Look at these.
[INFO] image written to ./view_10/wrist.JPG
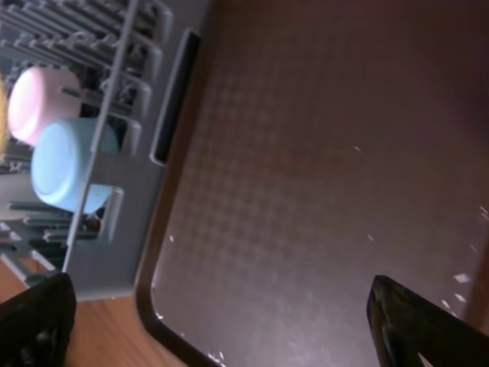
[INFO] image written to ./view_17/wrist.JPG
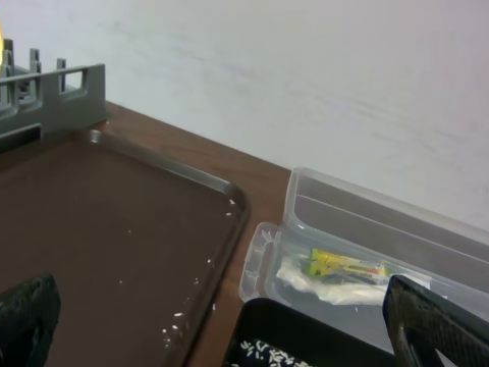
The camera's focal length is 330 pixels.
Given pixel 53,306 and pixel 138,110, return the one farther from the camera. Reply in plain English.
In this photo, of pixel 53,306 and pixel 138,110, the more distant one is pixel 138,110.

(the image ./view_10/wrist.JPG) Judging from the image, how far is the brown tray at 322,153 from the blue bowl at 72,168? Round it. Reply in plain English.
Measured point to point, the brown tray at 322,153 and the blue bowl at 72,168 are 0.24 m apart.

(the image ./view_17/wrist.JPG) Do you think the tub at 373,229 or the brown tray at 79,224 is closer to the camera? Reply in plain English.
From the camera's viewpoint, the closer of the tub at 373,229 and the brown tray at 79,224 is the brown tray.

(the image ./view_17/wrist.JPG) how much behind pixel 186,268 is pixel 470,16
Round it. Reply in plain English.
Depth-wise, pixel 470,16 exceeds pixel 186,268 by 0.15 m.

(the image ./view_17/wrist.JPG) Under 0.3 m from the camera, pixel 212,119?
no

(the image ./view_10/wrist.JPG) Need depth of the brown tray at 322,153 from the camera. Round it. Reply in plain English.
The estimated depth of the brown tray at 322,153 from the camera is 0.29 m.

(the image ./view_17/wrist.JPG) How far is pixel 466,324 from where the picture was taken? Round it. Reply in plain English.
Pixel 466,324 has a depth from the camera of 0.07 m.

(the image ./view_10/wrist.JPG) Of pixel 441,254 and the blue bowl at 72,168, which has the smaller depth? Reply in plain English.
Comparing pixel 441,254 with the blue bowl at 72,168, the nearer to the camera is pixel 441,254.

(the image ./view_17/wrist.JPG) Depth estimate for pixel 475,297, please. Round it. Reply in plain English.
Along the camera's viewing axis, pixel 475,297 is 0.42 m out.

